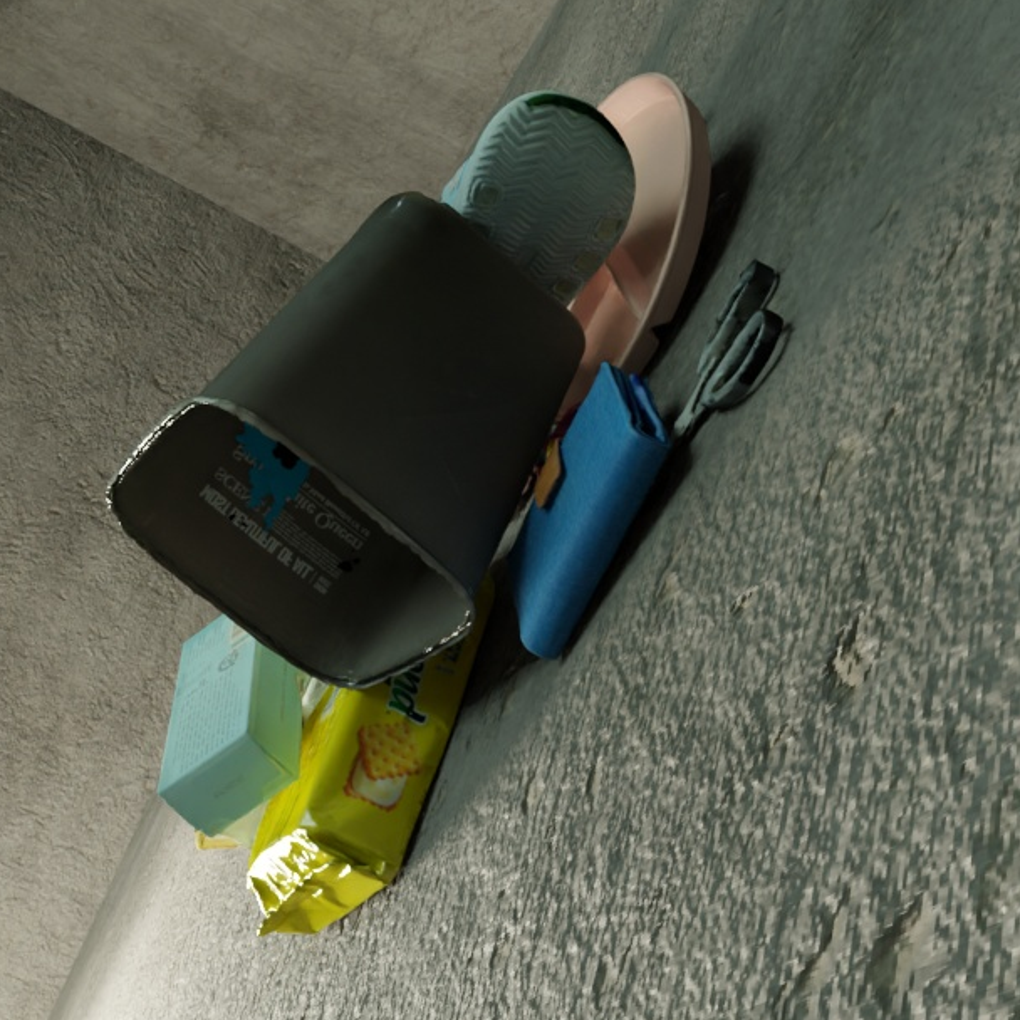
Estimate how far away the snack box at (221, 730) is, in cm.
100.3
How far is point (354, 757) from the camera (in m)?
0.95
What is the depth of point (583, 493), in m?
0.78
